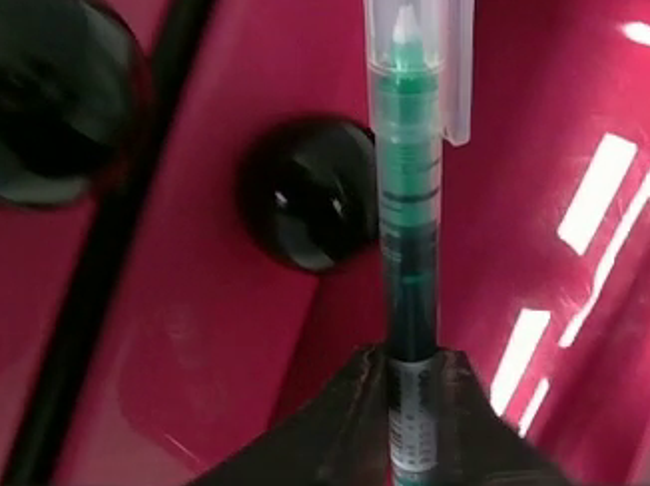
[INFO] the green pen @ 411,152 depth (from camera) (mm): 113
